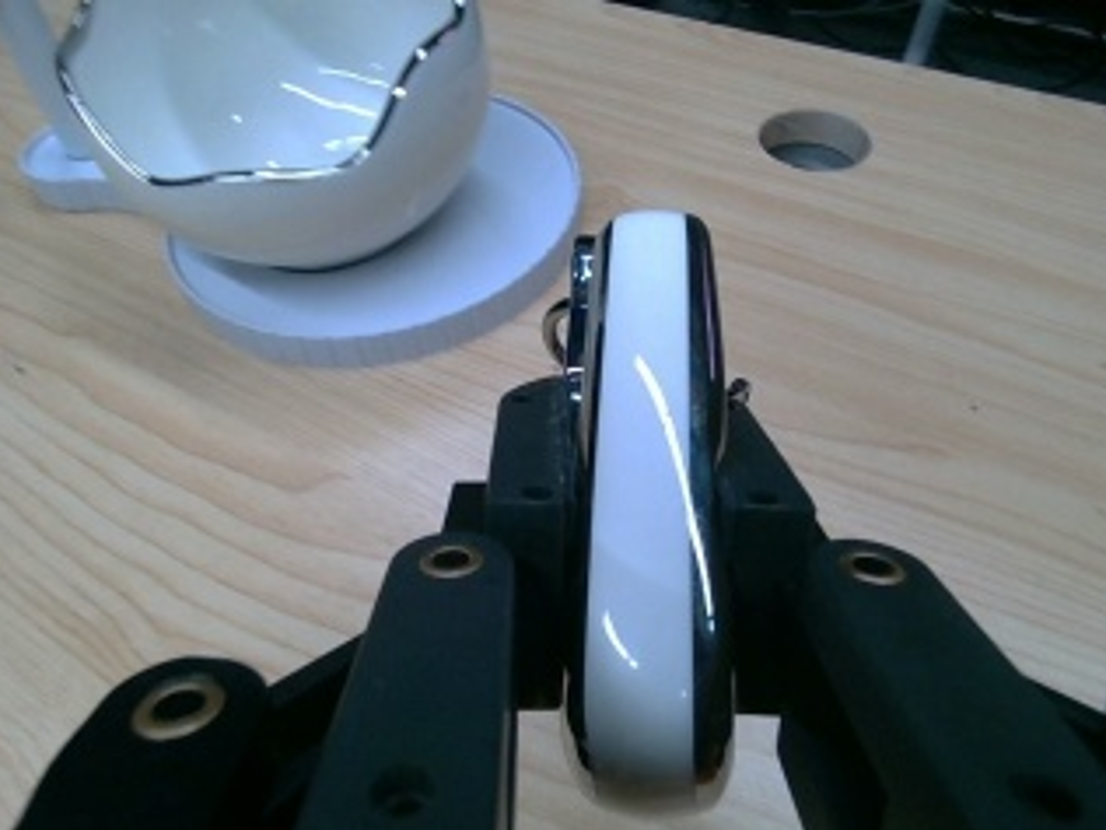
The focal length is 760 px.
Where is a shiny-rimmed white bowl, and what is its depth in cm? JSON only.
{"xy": [281, 113], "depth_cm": 29.7}
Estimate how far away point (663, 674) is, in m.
0.073
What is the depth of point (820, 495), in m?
0.231
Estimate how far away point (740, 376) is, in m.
0.261
